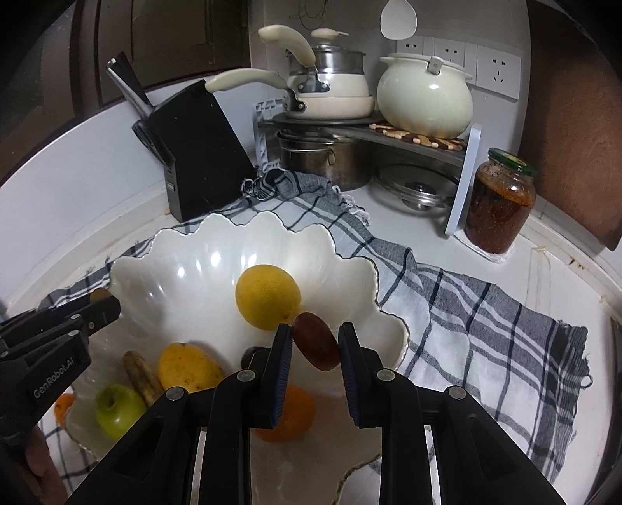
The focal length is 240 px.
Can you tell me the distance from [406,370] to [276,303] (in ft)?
0.418

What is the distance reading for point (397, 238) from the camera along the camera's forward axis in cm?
33.1

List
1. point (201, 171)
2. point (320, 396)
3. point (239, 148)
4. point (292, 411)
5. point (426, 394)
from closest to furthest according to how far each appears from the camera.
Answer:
point (426, 394) → point (292, 411) → point (320, 396) → point (201, 171) → point (239, 148)

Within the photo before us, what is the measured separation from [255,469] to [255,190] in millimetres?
400

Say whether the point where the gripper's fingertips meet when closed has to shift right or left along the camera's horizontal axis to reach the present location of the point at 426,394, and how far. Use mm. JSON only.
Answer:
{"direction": "right", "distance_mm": 37}

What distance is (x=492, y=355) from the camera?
18.1 centimetres

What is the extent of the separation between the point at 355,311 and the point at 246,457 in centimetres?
15.2

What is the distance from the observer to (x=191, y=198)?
34.5 cm

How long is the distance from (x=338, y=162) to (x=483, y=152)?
0.243 meters

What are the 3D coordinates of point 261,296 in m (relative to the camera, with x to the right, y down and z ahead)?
(-0.042, 0.023, 0.186)

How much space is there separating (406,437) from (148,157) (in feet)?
1.692

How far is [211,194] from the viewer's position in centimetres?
36.8

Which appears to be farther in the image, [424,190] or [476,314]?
[424,190]

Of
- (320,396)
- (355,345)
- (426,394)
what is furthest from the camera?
(320,396)

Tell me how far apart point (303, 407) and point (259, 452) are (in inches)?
2.21

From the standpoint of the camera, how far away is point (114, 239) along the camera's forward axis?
34.7 centimetres

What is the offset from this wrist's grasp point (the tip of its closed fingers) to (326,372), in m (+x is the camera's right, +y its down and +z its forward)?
(0.008, 0.046, 0.047)

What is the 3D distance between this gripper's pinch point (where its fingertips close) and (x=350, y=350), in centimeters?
3.9

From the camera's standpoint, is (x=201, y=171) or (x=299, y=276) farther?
(x=201, y=171)

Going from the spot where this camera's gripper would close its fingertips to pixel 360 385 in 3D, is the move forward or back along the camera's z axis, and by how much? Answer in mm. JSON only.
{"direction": "back", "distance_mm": 56}

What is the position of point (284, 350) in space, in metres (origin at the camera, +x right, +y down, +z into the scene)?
(-0.013, 0.035, 0.095)

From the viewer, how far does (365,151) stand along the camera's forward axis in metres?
0.396

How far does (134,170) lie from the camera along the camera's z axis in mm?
333

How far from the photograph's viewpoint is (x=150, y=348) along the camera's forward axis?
0.628 ft

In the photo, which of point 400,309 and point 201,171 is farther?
point 201,171

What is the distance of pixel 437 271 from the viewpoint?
0.252m

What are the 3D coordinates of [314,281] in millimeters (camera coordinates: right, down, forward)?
(0, 14, 226)
